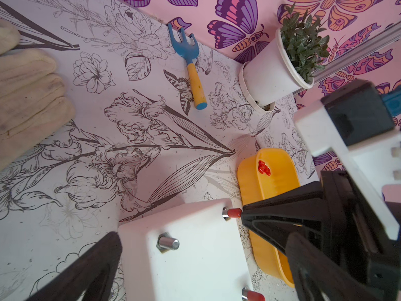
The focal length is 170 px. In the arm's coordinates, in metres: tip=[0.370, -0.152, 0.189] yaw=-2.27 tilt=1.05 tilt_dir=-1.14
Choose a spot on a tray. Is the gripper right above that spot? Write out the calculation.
Tray: pixel (248, 185)
Spot straight below the gripper: (156, 238)
Gap right in the picture ≈ 0.219 m
Gap up in the picture ≈ 0.083 m
Picture right, in the arm's axes = (cos(yaw), sin(yaw)) = (cos(-2.27), sin(-2.27)) = (-0.644, -0.765)
Picture up, in the arm's axes = (-sin(yaw), cos(yaw)) = (0.765, -0.644)
Move = gap right · picture right + gap up · picture up = 0.219 · (-0.644, -0.765) + 0.083 · (0.765, -0.644) = (-0.078, -0.221) m
Target = tip + move = (0.370, -0.152) + (-0.078, -0.221) = (0.292, -0.373) m
Distance to move = √((-0.078)² + (-0.221)²) = 0.234 m
Lined up (within 0.02 m)? 0.234 ≥ 0.02, so no
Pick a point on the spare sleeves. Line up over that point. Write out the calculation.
Spare sleeves: pixel (263, 167)
Spot straight below the gripper: (156, 238)
Gap right in the picture ≈ 0.320 m
Gap up in the picture ≈ 0.145 m
Picture right, in the arm's axes = (cos(yaw), sin(yaw)) = (cos(-2.27), sin(-2.27)) = (-0.644, -0.765)
Picture up, in the arm's axes = (-sin(yaw), cos(yaw)) = (0.765, -0.644)
Move = gap right · picture right + gap up · picture up = 0.320 · (-0.644, -0.765) + 0.145 · (0.765, -0.644) = (-0.095, -0.338) m
Target = tip + move = (0.370, -0.152) + (-0.095, -0.338) = (0.275, -0.490) m
Distance to move = √((-0.095)² + (-0.338)²) = 0.351 m
Lined up to begin with (within 0.02 m)? 0.351 ≥ 0.02, so no
